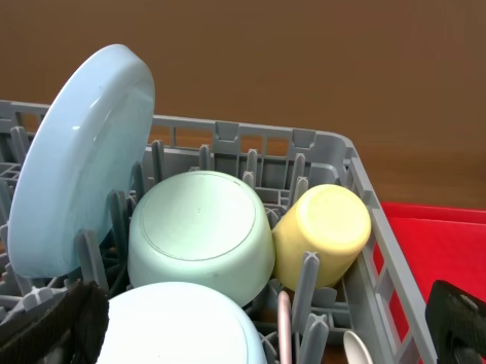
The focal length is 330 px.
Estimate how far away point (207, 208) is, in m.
0.244
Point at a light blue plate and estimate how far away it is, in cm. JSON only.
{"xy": [87, 147], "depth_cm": 17.8}
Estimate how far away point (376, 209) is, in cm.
27.2
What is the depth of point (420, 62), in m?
0.546
